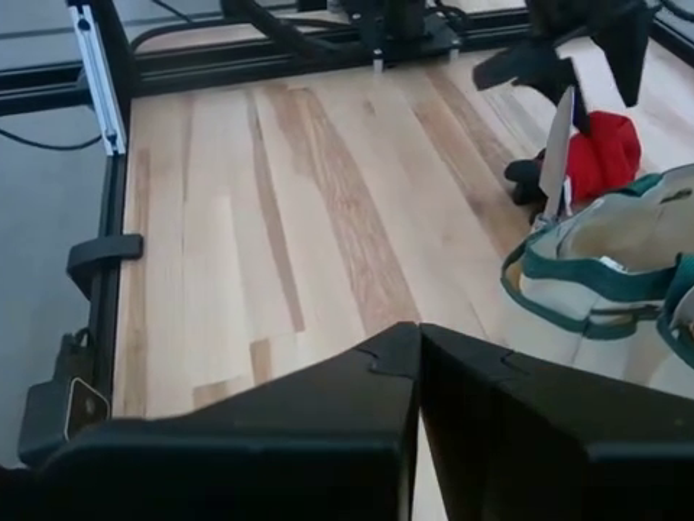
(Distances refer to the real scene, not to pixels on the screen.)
Straight-line distance, point (284, 303) to point (670, 333): 10.4 inches.
Of the two, point (399, 36) and point (15, 232), the one nearest the camera is point (399, 36).
The estimated depth of point (670, 333) from the camera is 9.0 inches.
Comparing point (286, 174) and point (284, 303), the smaller distance from the camera belongs to point (284, 303).
In this image, the depth of point (315, 42) is roughly 23.4 inches.
Point (15, 232) and point (286, 174) are 58.6 inches apart.
